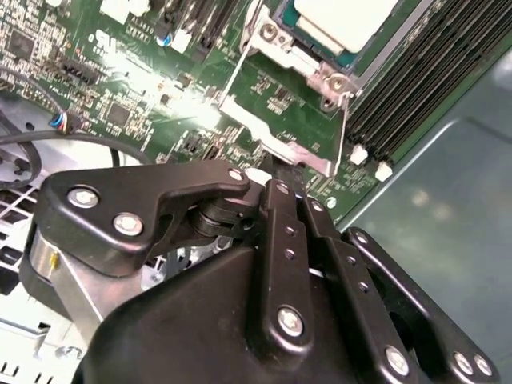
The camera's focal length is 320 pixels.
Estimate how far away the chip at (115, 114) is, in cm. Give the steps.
True size: about 1.1 cm
Opposite edges: (109, 111), (127, 120)
Apparent size = sqrt((127 - 109)^2 + (120 - 111)^2) = 20 px
Distance = focal length * true size / apparent size = 320 * 1.1 / 20 = 17.6 cm
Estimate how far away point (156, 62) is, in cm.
17.4
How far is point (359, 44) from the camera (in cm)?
16.1
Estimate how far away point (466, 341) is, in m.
0.088
